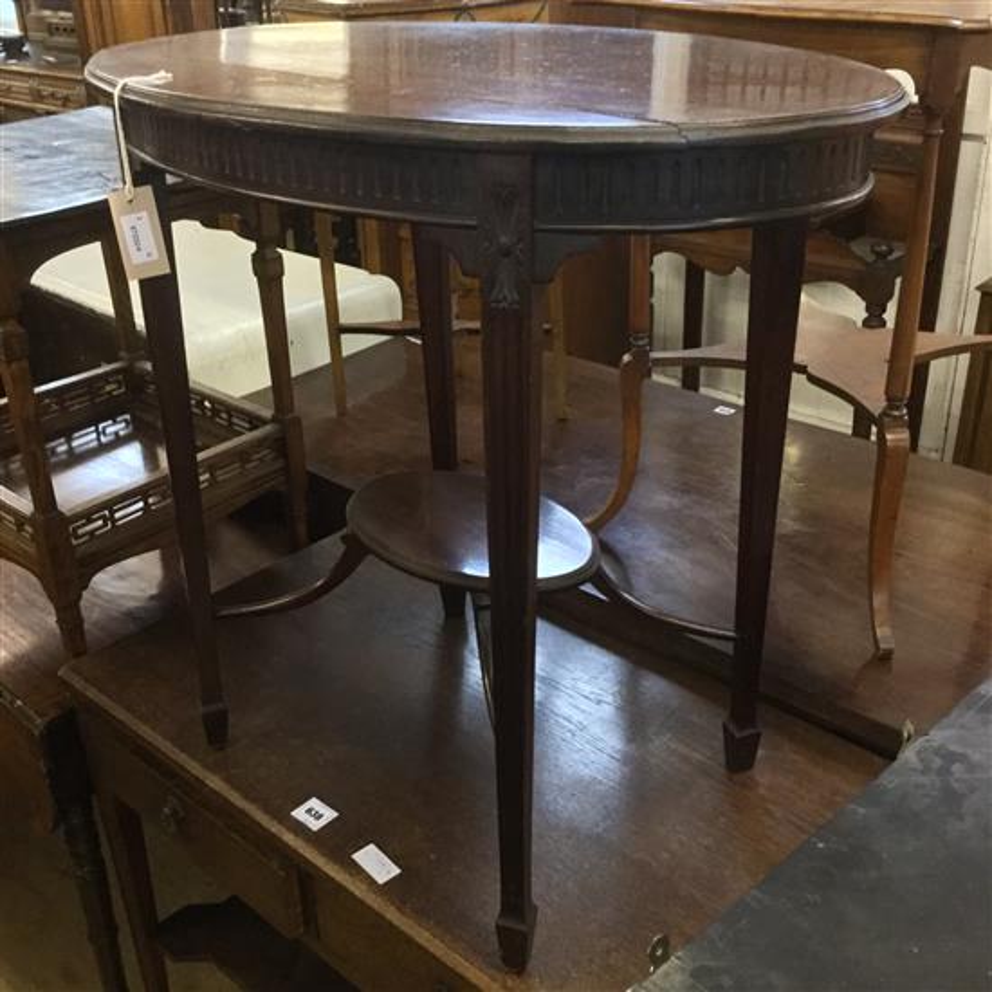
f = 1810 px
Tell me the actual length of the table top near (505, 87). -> about 0.74 metres
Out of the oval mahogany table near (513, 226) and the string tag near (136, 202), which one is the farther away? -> the string tag
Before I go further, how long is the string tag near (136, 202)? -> about 0.20 metres
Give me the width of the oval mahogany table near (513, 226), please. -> about 0.70 metres
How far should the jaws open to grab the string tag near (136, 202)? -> about 0.04 metres
